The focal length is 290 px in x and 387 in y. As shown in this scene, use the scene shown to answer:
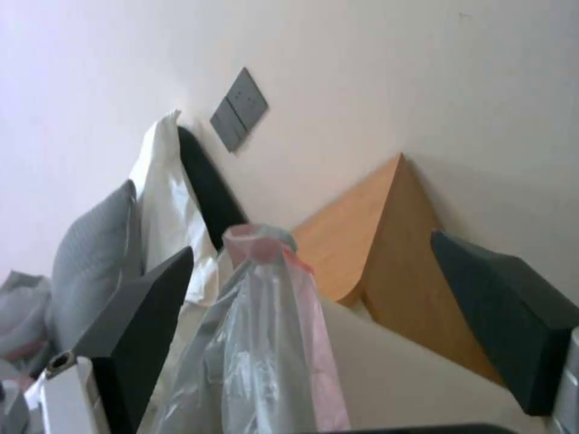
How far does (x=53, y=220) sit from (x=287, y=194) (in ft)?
3.71

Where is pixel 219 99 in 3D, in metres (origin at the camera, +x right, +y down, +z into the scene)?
(-0.186, -0.235, 0.771)

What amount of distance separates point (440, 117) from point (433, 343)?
31.1 cm

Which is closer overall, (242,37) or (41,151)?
(242,37)

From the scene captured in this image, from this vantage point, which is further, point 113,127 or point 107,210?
point 113,127

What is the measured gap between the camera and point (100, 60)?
0.90m

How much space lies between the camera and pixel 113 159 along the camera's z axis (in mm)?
1088

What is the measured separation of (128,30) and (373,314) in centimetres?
85.6

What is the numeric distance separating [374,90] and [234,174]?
1.429ft

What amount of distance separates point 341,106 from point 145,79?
1.947 feet

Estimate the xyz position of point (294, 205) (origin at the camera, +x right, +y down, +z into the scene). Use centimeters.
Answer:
(0.9, -2.7, 80.6)

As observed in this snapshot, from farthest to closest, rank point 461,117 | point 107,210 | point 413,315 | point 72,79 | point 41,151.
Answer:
1. point 41,151
2. point 72,79
3. point 107,210
4. point 461,117
5. point 413,315

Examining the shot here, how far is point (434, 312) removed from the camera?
495mm

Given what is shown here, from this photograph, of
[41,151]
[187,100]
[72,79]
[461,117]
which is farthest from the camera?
[41,151]

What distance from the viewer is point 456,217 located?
62.0 centimetres

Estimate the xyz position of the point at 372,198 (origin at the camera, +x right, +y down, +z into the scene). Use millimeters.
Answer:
(152, -30, 548)

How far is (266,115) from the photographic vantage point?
0.73m

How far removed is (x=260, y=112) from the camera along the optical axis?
0.73 meters

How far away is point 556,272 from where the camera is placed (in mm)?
574

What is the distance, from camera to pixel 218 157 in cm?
85.7

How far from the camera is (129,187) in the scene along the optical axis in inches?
29.20

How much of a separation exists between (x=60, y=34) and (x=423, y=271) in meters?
1.17

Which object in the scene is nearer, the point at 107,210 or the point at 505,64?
the point at 505,64
